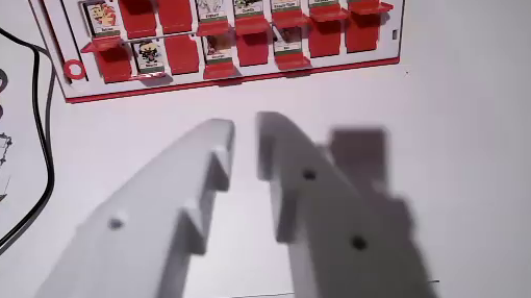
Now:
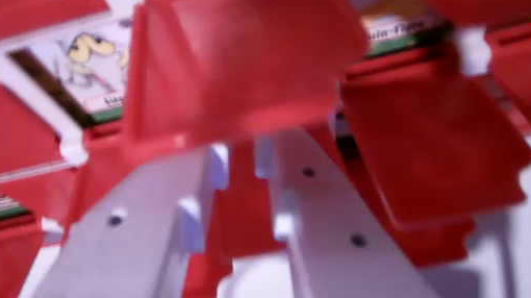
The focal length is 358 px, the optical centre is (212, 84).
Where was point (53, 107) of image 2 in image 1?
[195, 9]
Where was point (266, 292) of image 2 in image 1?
[243, 122]
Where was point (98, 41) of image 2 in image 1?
out of view
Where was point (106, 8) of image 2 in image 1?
out of view
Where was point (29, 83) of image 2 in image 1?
out of view
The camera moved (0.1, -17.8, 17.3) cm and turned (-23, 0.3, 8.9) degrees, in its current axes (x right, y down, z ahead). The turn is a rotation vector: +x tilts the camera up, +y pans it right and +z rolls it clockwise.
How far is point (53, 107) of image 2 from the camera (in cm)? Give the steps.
Same point in image 1: (195, 9)
Lens distortion: small
With the camera's turn undone = (195, 9) rotated by (23, -0.3, -8.9) degrees = (163, -160)
Disparity in y = -160 - 107 = -267 px
Pixels from centre = -160 - 84 = -244 px
Depth = (focal length × move down - pixels from centre × move ahead) / disparity = (358 × (-17.8) - (-244) × 17.3) / (-267) = (-6372.4 - (-4221.2)) / (-267) = -2151.2 / (-267) = 8.1 cm
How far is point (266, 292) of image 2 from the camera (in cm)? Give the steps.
Same point in image 1: (243, 122)
Lens distortion: small
With the camera's turn undone = (243, 122) rotated by (23, -0.3, -8.9) degrees = (236, -30)
Disparity in y = -30 - 292 = -322 px
Pixels from centre = -30 - 84 = -114 px
Depth = (focal length × move down - pixels from centre × move ahead) / disparity = (358 × (-17.8) - (-114) × 17.3) / (-322) = (-6372.4 - (-1972.2)) / (-322) = -4400.2 / (-322) = 13.7 cm
